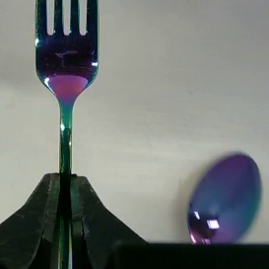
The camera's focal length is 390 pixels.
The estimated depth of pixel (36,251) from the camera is 74mm.
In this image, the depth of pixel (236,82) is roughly 266mm.
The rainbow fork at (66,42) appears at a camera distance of 135mm.
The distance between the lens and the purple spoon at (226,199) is 250mm.
